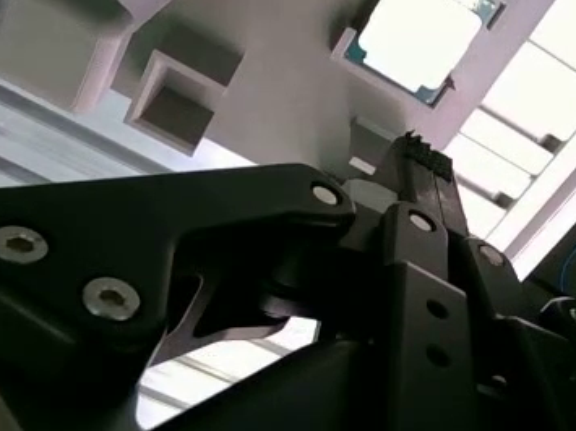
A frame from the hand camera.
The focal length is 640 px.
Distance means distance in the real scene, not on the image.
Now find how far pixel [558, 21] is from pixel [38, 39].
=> That's roughly 22.4 centimetres.
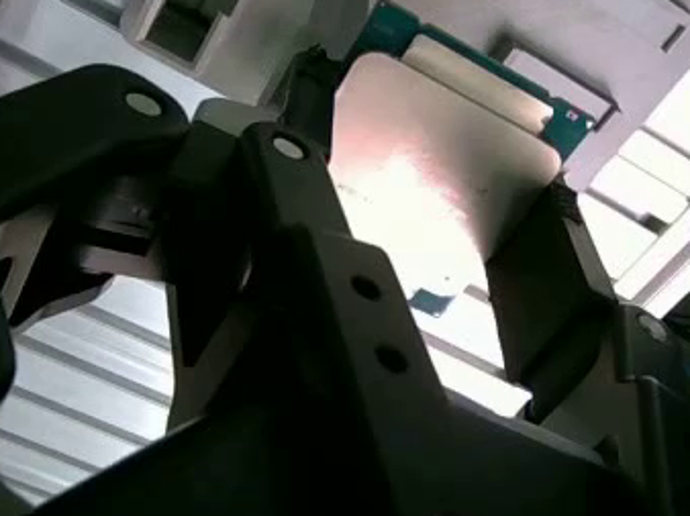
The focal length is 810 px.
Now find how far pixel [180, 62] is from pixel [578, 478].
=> That's roughly 25.2 centimetres.
